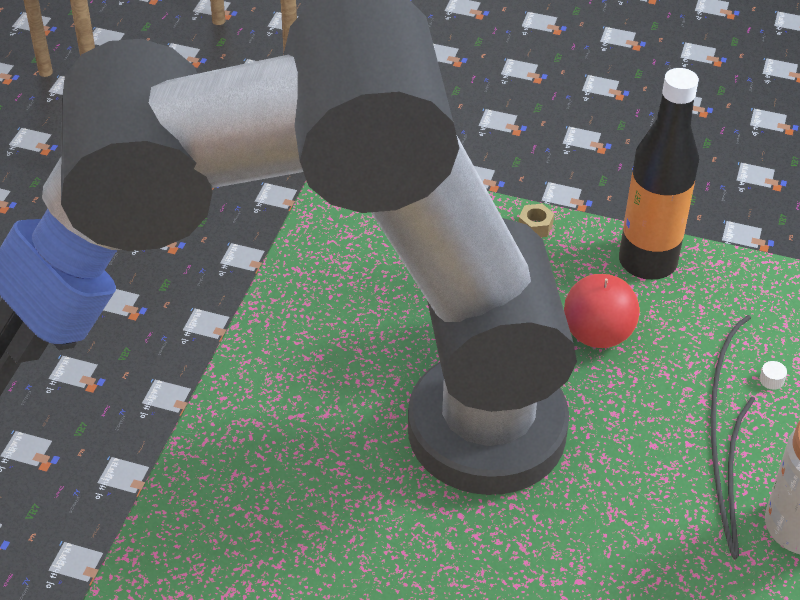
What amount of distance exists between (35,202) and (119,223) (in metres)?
1.754

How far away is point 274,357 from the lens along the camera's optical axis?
1.438 meters

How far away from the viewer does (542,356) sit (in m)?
1.217

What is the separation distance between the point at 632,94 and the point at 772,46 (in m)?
0.348

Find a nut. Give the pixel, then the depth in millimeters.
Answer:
(537,215), 1563 millimeters

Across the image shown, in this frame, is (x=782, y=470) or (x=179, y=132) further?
(x=782, y=470)

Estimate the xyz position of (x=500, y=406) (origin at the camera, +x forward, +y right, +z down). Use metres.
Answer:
(1.256, 0.083, 0.088)

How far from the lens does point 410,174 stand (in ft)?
3.449

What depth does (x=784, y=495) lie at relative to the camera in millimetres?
1255

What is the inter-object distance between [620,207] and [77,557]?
118.4 centimetres

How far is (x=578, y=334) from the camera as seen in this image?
1.423m

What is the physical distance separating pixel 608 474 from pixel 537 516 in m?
0.080

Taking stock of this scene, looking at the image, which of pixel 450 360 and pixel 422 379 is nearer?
pixel 450 360

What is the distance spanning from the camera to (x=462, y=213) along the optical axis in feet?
3.683

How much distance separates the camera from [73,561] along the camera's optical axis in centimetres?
227.7

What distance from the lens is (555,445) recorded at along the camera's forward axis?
132.7 centimetres

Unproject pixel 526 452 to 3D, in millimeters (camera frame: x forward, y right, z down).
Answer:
(1320, 110, 133)

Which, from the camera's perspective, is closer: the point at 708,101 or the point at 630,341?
the point at 630,341
